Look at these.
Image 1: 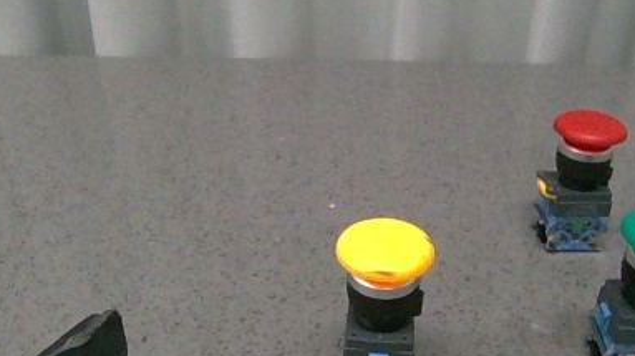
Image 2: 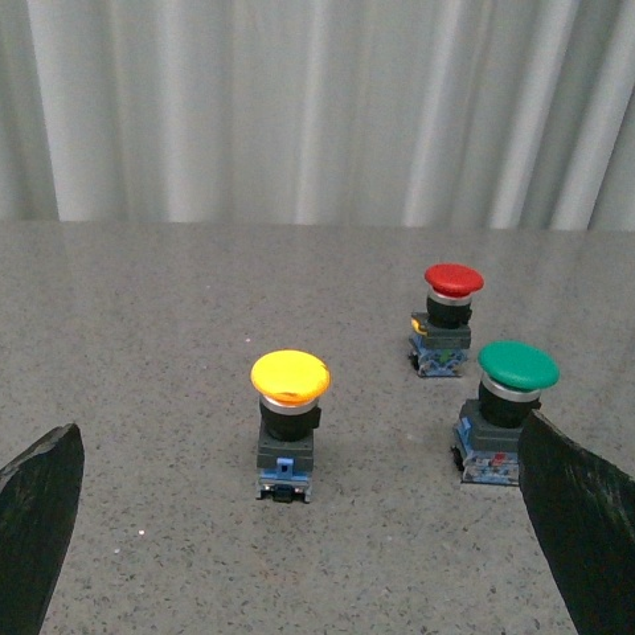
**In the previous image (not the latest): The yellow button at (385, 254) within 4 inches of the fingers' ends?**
No.

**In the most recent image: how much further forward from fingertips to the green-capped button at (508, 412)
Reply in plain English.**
Along the tool axis, the green-capped button at (508, 412) sits beyond the tool tip by 5.2 inches.

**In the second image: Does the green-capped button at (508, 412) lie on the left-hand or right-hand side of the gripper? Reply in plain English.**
In the photo, the green-capped button at (508, 412) is found to the right of the gripper.

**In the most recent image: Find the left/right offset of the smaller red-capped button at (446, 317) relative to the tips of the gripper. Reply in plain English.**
The side offset from the fingertips to the smaller red-capped button at (446, 317) works out to 5.2 inches right.

